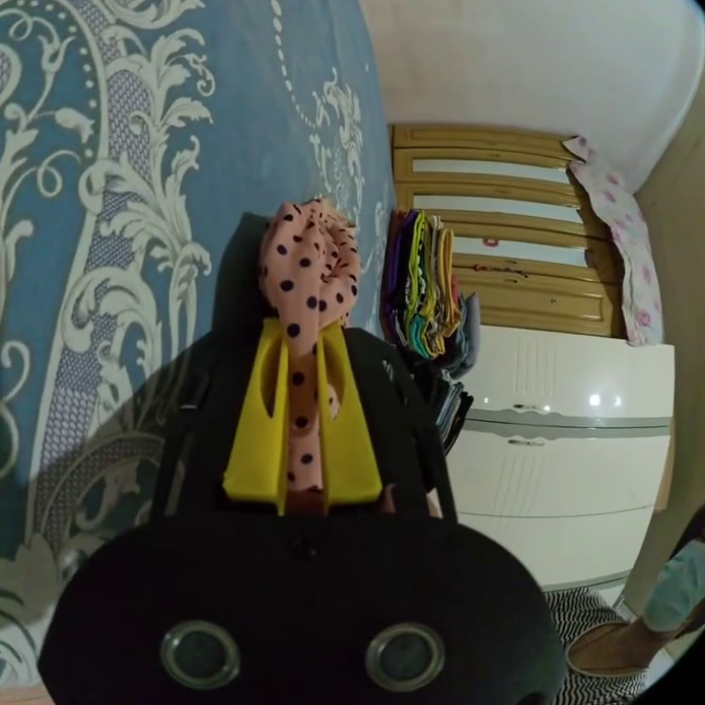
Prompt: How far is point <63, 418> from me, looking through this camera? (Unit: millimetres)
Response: 73

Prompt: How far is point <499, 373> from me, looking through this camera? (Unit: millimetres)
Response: 1699

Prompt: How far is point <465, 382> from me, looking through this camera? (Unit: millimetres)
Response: 1737

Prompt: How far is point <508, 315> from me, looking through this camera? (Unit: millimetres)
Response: 1805

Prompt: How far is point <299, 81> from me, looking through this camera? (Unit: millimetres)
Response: 217

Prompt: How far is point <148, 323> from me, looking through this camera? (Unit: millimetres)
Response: 115

